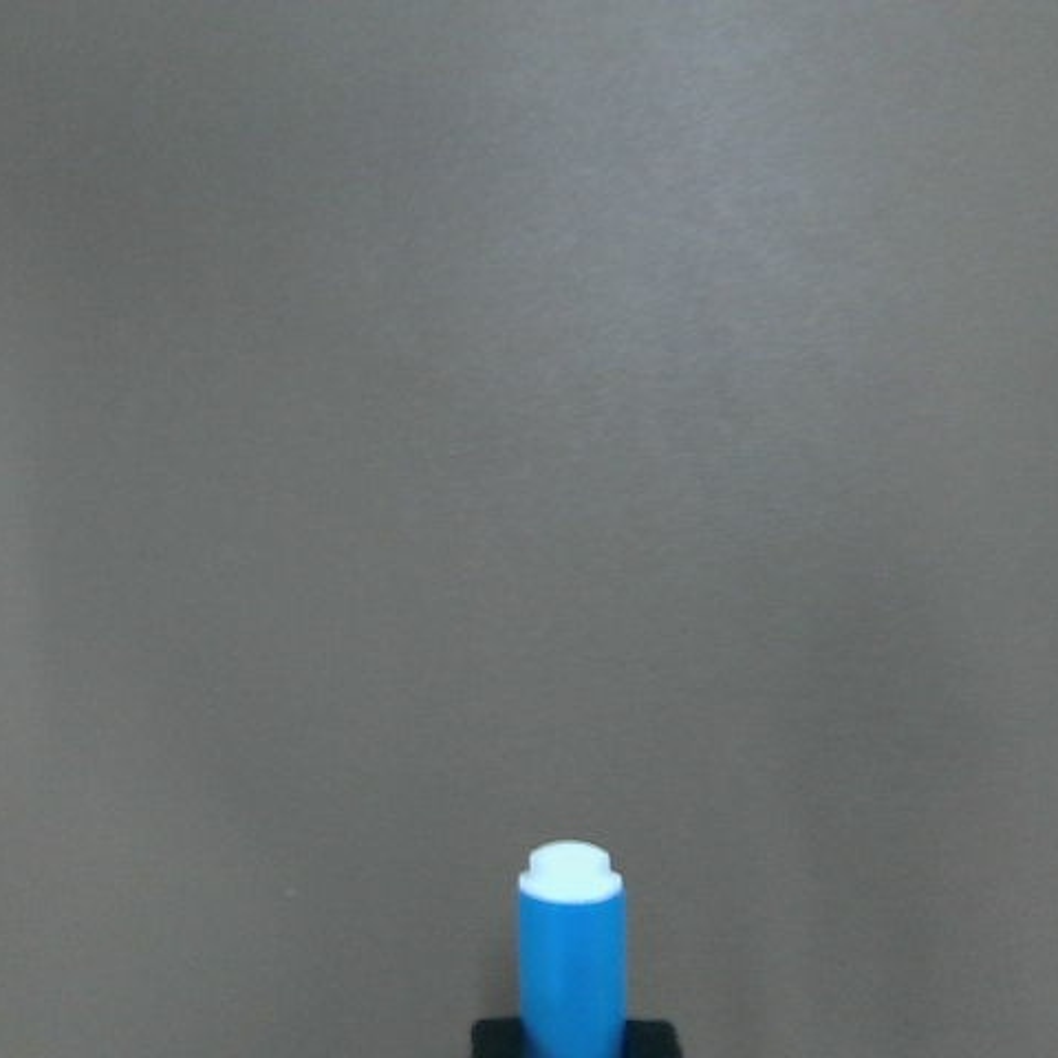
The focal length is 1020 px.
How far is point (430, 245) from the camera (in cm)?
21.5
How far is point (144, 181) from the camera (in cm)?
22.2
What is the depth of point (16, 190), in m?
0.224
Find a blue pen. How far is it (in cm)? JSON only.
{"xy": [569, 887], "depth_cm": 14.7}
